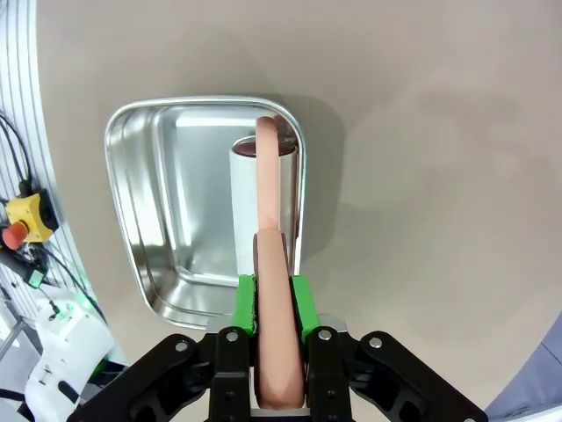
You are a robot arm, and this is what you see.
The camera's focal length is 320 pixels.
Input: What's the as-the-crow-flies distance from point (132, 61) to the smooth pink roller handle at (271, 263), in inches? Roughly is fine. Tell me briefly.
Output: The Euclidean distance from point (132, 61) to the smooth pink roller handle at (271, 263) measures 7 in.
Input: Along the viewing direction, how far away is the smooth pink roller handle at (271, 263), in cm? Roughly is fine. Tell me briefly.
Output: The z-distance from the camera to the smooth pink roller handle at (271, 263) is 15 cm.
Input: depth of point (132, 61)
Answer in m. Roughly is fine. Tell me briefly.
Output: From the lens, point (132, 61) is about 0.21 m away.
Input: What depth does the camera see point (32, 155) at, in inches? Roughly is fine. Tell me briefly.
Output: Seen from the camera, point (32, 155) lies at a depth of 16 in.
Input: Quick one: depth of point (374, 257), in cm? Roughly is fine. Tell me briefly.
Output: Measured from the camera, point (374, 257) is 27 cm away.
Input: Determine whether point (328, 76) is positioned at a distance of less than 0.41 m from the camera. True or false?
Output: true
